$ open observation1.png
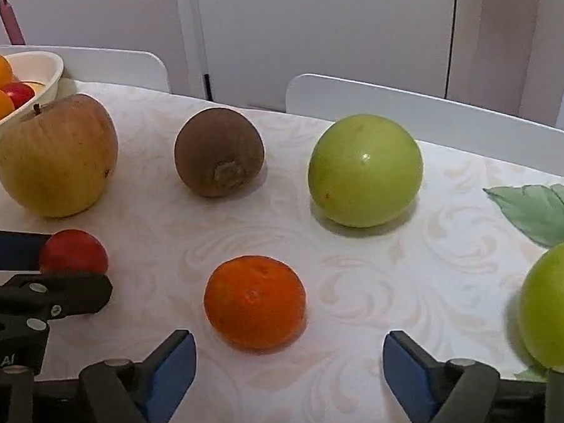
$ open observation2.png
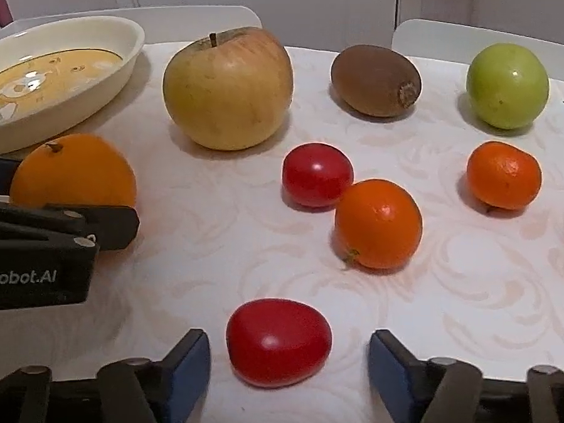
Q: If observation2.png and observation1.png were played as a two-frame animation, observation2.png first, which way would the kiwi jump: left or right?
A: left
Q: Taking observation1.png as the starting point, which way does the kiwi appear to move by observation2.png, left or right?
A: right
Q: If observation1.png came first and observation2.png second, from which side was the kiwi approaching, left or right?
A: left
